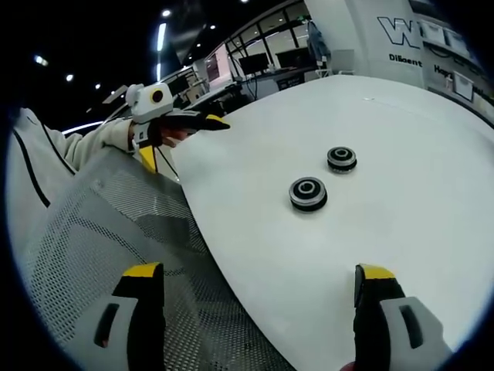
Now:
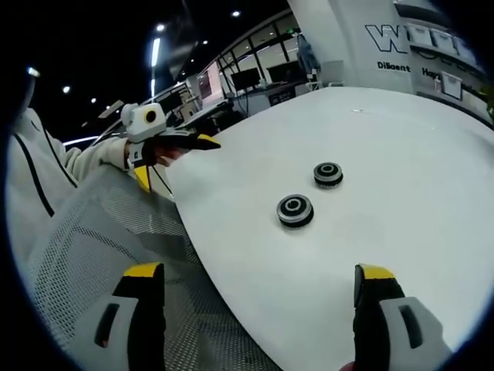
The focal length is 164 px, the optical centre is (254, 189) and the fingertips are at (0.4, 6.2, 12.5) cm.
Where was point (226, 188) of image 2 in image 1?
[234, 169]
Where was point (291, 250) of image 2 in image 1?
[302, 235]
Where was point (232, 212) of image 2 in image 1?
[241, 194]
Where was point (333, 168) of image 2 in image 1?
[347, 152]
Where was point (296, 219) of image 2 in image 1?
[309, 203]
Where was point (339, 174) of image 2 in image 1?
[353, 159]
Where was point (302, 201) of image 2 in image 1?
[316, 184]
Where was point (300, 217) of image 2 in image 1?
[314, 201]
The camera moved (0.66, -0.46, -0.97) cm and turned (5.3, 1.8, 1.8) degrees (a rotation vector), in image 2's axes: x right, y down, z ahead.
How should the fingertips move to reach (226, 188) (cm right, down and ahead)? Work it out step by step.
Match in image 1: (234, 169)
Lens distortion: small
Without the rotation = (234, 169) rotated by (-5.3, -1.8, -1.8) degrees = (229, 185)
Shift in x = 229 − 226 = 3 px, too small to triangulate
Depth ≈ 30.6 cm
Right of the camera = (x − centre x) × depth / focal length = (226 − 254) × 30.6 / 164 = -5.2 cm
Down from the camera = (y − centre y) × depth / focal length = (188 − 189) × 30.6 / 164 = -0.2 cm
From the fingertips = (right, down, depth) − fingertips = (-5.2, -0.2, 30.6) − (0.4, 6.2, 12.5) = (-5.6, -6.4, 18.1) cm
Between the fingers? no
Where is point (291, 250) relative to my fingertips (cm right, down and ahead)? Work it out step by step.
Match in image 1: (302, 235)
Lens distortion: small
Without the rotation = (302, 235) rotated by (-5.3, -1.8, -1.8) degrees = (300, 250)
Shift in x = 300 − 291 = 9 px, too small to triangulate
Depth ≈ 16.6 cm
Right of the camera ≈ 4.0 cm
Down from the camera ≈ 6.5 cm
From the fingertips = (right, down, depth) − fingertips = (4.0, 6.5, 16.6) − (0.4, 6.2, 12.5) = (3.6, 0.3, 4.1) cm
Between the fingers? no
